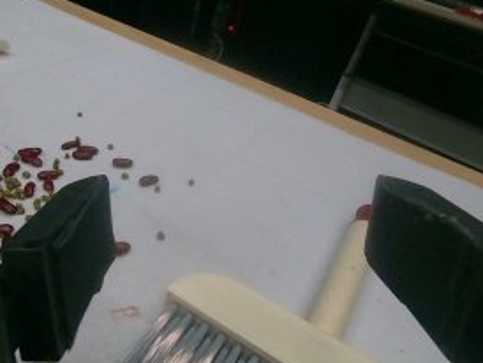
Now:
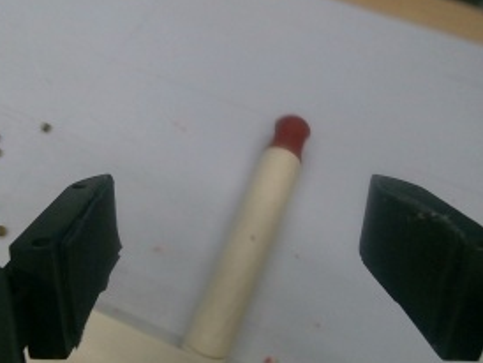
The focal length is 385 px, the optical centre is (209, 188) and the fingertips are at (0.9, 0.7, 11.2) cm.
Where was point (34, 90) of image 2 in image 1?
[181, 160]
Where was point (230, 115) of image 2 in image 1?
[320, 201]
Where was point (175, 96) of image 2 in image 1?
[279, 183]
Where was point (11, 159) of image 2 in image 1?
[167, 196]
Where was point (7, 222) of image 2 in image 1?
[164, 232]
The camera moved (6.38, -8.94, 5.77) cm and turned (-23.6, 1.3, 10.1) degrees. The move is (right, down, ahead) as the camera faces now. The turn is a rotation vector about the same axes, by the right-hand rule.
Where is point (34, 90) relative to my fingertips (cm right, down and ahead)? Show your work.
In image 1: (181, 160)
Lens distortion: small
Corrected for the turn = (181, 160) rotated by (23.6, -1.3, -10.1) degrees = (148, -7)
Shift in x = 148 - 34 = 114 px
Pixels from centre = 148 - 209 = -61 px
Depth = (focal length * move right - pixels from centre * move ahead) / shift = (385 * 6.38 - (-61) * 5.77) / 114 = (2456.3 - (-351.97)) / 114 = 2808.27 / 114 = 24.6 cm
Right of the camera = (x - centre x) * depth / focal length = (34 - 209) * 24.6 / 385 = -11.2 cm
Down from the camera = (y - centre y) * depth / focal length = (90 - 188) * 24.6 / 385 = -6.3 cm
From the fingertips = (right, down, depth) - fingertips = (-11.2, -6.3, 24.6) - (0.9, 0.7, 11.2) = (-12.1, -7.0, 13.4) cm
Between the fingers? no
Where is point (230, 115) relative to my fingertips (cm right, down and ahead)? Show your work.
In image 1: (320, 201)
Lens distortion: small
Corrected for the turn = (320, 201) rotated by (23.6, -1.3, -10.1) degrees = (305, 15)
Shift in y = 15 - 115 = -100 px
Pixels from centre = 15 - 188 = -173 px
Depth = (focal length * move down - pixels from centre * move ahead) / shift = (385 * (-8.94) - (-173) * 5.77) / (-100) = (-3441.9 - (-998.21)) / (-100) = -2443.69 / (-100) = 24.4 cm
Right of the camera = (x - centre x) * depth / focal length = (230 - 209) * 24.4 / 385 = 1.3 cm
Down from the camera = (y - centre y) * depth / focal length = (115 - 188) * 24.4 / 385 = -4.6 cm
From the fingertips = (right, down, depth) - fingertips = (1.3, -4.6, 24.4) - (0.9, 0.7, 11.2) = (0.4, -5.3, 13.2) cm
Between the fingers? no
